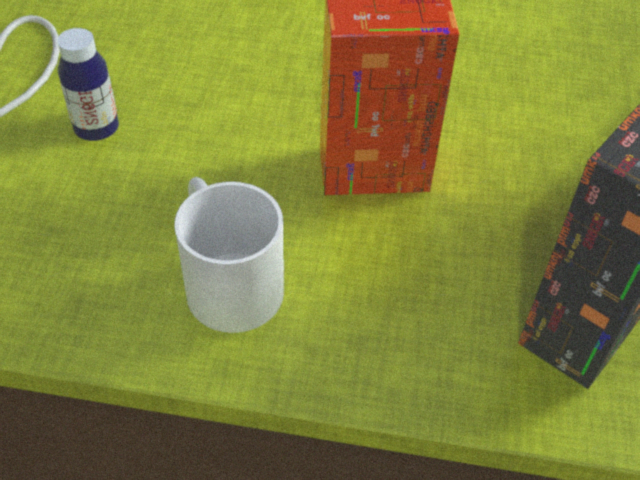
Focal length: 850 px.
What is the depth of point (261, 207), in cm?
65.3
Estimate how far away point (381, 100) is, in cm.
67.5
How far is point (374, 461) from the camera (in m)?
1.37
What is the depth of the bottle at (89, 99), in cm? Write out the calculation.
Real size ≈ 10.5 cm
Edges: (72, 29), (99, 139)
Apparent size = √((99 - 72)² + (139 - 29)²) = 113 px
Distance from the camera = focal length · real size / apparent size = 850 · 10.5 / 113 = 79.0 cm
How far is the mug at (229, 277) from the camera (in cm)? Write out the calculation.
Real size ≈ 11.6 cm
Edges: (228, 182), (230, 332)
Apparent size = √((230 - 228)² + (332 - 182)²) = 150 px
Distance from the camera = focal length · real size / apparent size = 850 · 11.6 / 150 = 65.7 cm
